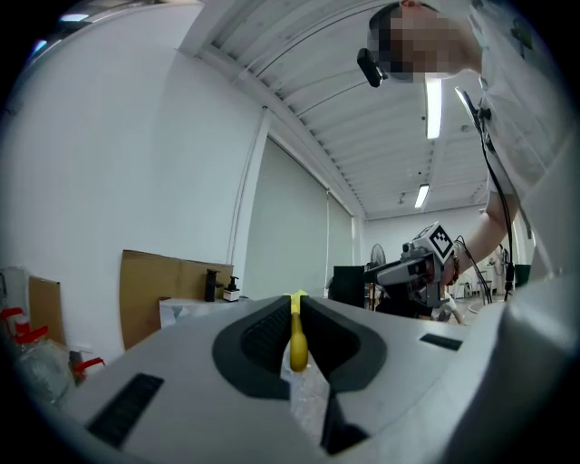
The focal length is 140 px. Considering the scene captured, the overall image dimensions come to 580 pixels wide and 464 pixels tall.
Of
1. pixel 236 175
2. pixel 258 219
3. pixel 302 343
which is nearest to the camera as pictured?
pixel 302 343

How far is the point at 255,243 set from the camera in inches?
51.04

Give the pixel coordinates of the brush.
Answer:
(296, 334)

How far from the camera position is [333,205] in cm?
308.2

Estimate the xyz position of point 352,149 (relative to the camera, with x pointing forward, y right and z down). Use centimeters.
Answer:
(213.3, 108.7, -147.5)

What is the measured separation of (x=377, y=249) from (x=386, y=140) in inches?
74.34

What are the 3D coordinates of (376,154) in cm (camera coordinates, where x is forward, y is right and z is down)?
(214.1, 157.8, -143.8)

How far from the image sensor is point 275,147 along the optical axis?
5.593 ft

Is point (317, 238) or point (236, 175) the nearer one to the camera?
point (236, 175)

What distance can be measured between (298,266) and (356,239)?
2999 millimetres

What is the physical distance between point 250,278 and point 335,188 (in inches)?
103.26

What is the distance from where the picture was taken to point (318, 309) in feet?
0.274

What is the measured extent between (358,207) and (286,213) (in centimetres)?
332.1

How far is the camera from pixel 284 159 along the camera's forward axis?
71.60 inches

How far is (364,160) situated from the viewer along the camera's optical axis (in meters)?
2.371

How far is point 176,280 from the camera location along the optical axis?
55.1cm

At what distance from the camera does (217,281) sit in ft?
2.349

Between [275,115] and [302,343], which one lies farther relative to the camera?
[275,115]
